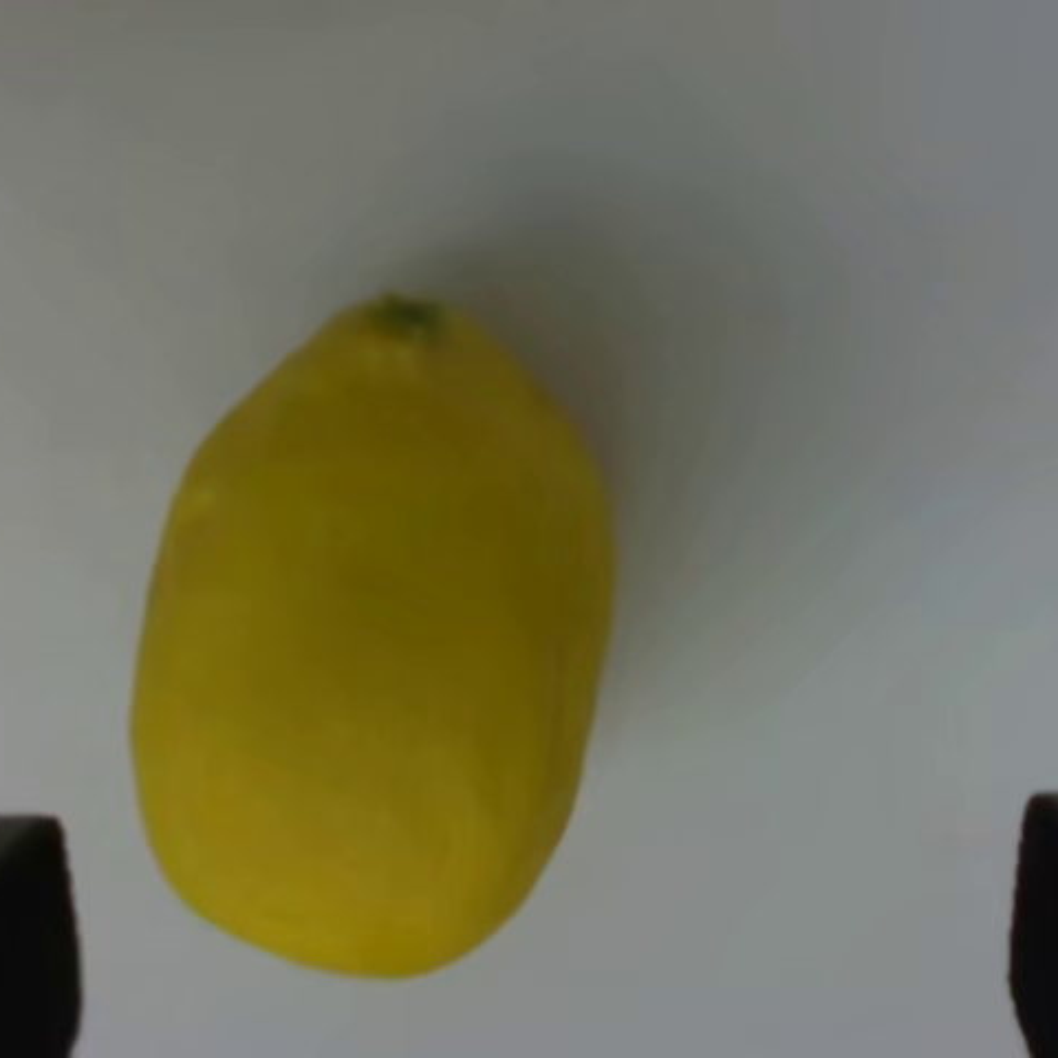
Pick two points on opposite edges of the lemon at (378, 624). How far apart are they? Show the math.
Real size: about 7.9 cm
Endpoints: (301, 962), (450, 310)
Size in the image = sqrt((450 - 301)^2 + (962 - 310)^2) = 669 px
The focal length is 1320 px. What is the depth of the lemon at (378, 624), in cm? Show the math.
Depth = focal length * real size / size in the image = 1320 * 7.9 / 669 = 15.6 cm
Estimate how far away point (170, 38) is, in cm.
18.9
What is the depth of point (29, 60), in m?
0.191
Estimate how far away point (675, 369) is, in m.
0.194
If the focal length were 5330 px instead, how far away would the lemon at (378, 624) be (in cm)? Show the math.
Depth = focal length * real size / size in the image = 5330 * 7.9 / 669 = 62.9 cm
